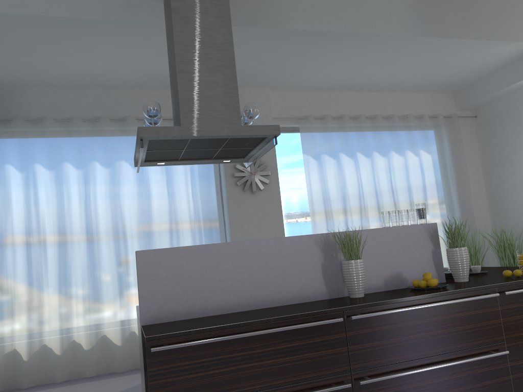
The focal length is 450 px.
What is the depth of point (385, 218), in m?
3.32
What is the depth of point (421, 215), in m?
3.42
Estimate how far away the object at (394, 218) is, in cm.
338.1
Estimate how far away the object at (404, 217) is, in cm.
340.5
